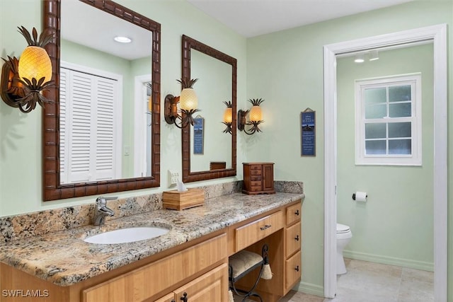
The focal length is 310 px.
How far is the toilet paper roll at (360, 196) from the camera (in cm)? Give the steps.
Edges: (352, 196), (367, 196)
True span ≈ 17.8 cm
Span in the image = 367 − 352 = 15 px
Depth = focal length × true span ÷ span in the image = 310 × 17.8 ÷ 15 = 367.9 cm
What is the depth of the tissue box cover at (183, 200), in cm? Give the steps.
Edges: (162, 201), (205, 196)
True span ≈ 28.9 cm
Span in the image = √((205 − 162)² + (201 − 196)²) = 43 px
Depth = focal length × true span ÷ span in the image = 310 × 28.9 ÷ 43 = 208.3 cm
